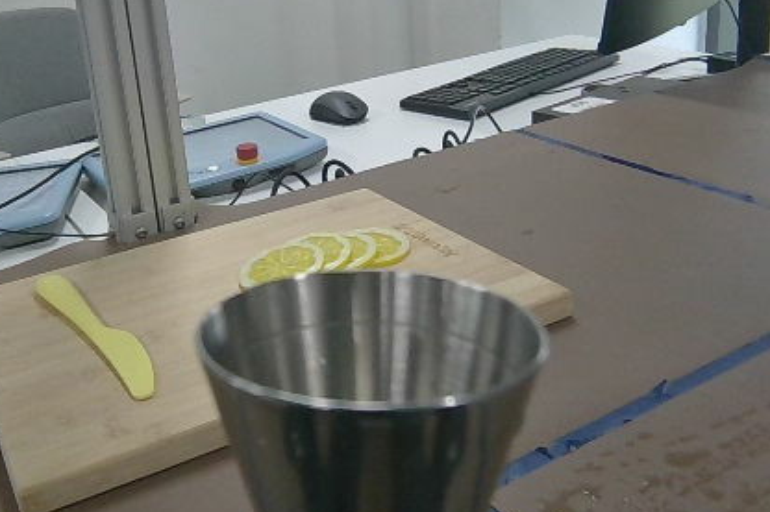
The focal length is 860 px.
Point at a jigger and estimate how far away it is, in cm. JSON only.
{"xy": [311, 363], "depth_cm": 14.3}
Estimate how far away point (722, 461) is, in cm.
39.1
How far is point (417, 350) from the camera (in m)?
0.14
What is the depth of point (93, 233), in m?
1.01
